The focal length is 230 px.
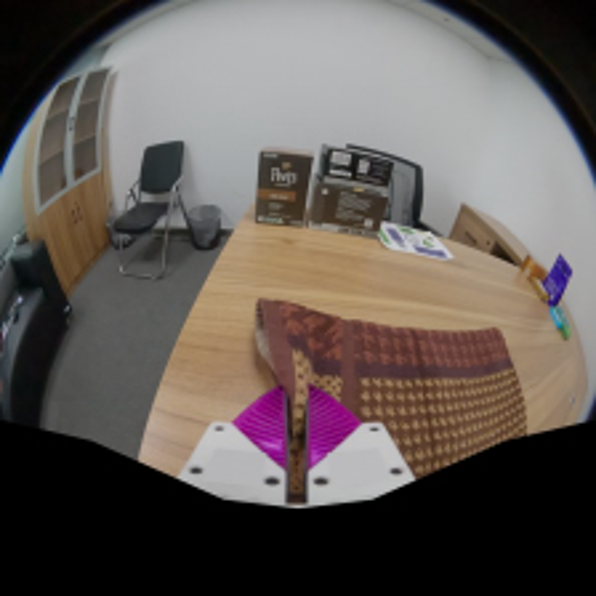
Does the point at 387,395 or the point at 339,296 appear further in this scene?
the point at 339,296

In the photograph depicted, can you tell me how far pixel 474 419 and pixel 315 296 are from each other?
25.6 cm

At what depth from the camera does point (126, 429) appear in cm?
63.5

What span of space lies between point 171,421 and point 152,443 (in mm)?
31

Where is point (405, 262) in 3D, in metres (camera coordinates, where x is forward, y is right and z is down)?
(0.403, 0.202, -0.066)

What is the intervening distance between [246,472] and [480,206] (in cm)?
217.9

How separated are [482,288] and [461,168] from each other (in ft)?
5.257

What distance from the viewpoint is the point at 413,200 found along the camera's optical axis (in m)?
0.965

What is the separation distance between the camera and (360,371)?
21.3 centimetres

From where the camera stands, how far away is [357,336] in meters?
0.242

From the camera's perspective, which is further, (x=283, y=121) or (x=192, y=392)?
(x=283, y=121)

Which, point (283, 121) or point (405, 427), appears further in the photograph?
point (283, 121)

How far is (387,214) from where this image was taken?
85.1cm

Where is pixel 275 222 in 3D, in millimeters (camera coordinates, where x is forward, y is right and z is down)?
(433, -44, -145)

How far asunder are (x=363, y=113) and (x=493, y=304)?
4.688ft

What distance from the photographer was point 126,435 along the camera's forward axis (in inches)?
24.33

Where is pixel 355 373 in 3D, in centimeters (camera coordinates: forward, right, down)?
(21.1, 5.4, 7.3)

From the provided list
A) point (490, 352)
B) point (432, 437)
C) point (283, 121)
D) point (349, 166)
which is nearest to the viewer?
point (432, 437)

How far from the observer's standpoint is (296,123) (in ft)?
3.887

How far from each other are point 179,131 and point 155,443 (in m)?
1.776

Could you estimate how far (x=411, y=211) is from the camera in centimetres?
91.6

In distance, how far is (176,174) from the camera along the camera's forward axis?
4.061ft

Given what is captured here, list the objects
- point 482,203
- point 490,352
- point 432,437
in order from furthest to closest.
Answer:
point 482,203 → point 490,352 → point 432,437
